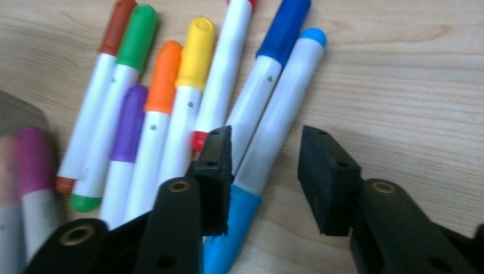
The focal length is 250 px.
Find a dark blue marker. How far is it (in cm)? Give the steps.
Pixel: (274, 56)
Opposite edges: (248, 76), (273, 87)
Span in the image = √((273 - 248)² + (87 - 76)²) = 27 px
Physical span ≈ 1.4 cm
Distance from the camera = focal length · physical span / span in the image = 250 · 1.4 / 27 = 13.0 cm
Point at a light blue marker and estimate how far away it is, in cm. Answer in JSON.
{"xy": [279, 114], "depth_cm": 11.9}
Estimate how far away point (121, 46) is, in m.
0.16
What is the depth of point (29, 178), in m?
0.14
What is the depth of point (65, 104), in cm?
17.9
